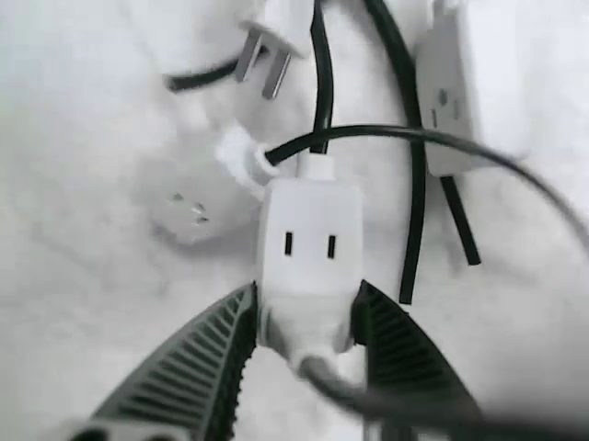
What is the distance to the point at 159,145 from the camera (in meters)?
0.174

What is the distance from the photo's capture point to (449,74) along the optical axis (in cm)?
13.2

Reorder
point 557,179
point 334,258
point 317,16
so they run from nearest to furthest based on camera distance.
1. point 334,258
2. point 317,16
3. point 557,179

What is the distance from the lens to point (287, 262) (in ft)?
0.374

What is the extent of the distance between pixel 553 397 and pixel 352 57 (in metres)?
0.167

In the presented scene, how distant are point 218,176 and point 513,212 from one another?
0.380 feet

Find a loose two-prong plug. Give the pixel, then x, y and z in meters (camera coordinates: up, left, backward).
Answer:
[287, 23], at (0.059, 0.002, -0.124)

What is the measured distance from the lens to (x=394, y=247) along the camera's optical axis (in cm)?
17.3

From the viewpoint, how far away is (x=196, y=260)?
0.601 feet

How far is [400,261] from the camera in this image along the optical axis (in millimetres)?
174

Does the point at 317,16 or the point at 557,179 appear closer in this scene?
the point at 317,16

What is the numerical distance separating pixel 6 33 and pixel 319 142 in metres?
0.143

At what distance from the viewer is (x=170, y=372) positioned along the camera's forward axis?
0.291 ft

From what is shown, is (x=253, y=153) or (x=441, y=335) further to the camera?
(x=441, y=335)

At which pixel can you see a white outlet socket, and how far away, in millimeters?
(308, 234), 114 millimeters

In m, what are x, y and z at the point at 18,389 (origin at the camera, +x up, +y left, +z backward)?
(-0.084, 0.137, -0.206)

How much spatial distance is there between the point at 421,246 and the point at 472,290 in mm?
29

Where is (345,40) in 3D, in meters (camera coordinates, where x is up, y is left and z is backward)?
(0.068, -0.019, -0.157)

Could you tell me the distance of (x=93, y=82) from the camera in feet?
0.558
